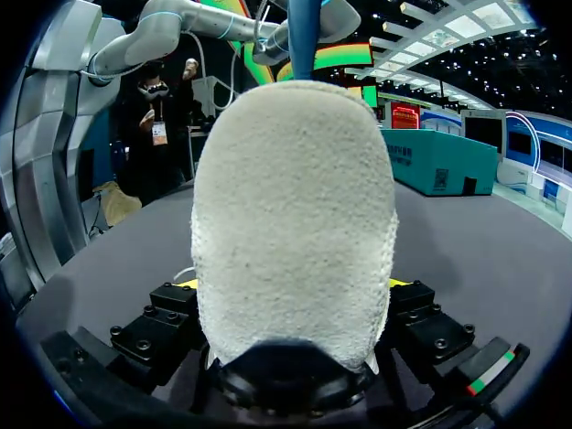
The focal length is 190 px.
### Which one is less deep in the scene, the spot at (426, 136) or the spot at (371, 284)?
I'd say the spot at (371, 284).

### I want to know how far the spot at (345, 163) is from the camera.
That's 2.0 inches.

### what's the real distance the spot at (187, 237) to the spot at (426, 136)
~18.4 inches

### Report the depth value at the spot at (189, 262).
The spot at (189, 262) sits about 7.1 inches away.

